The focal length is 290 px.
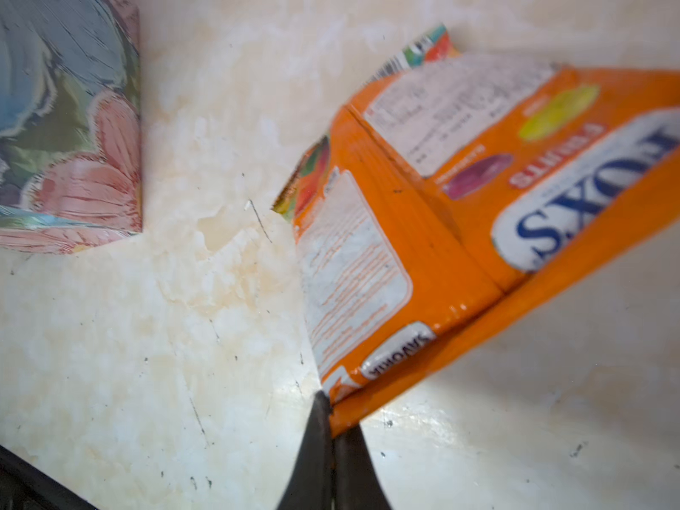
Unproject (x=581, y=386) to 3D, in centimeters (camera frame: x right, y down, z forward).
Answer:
(10.5, 5.3, 13.1)

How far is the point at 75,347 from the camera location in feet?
0.857

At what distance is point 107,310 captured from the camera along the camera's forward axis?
0.814 ft

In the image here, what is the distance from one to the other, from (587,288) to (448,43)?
0.435 ft

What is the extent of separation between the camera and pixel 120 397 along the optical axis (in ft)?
0.774

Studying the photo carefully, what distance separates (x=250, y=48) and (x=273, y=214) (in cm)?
12.2

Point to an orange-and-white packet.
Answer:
[465, 199]

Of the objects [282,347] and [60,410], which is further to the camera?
[60,410]

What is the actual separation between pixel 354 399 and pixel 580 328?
113mm

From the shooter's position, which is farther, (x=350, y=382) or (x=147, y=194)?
(x=147, y=194)

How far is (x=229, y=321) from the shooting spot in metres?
0.200

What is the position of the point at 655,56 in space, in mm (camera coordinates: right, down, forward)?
(138, -81, 125)

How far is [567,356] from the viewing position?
13.3 cm

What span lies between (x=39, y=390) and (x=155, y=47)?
32.8 cm

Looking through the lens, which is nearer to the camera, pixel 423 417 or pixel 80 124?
pixel 423 417

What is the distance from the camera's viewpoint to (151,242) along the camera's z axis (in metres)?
0.233

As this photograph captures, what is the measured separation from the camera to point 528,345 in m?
0.138

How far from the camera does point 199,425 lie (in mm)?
205
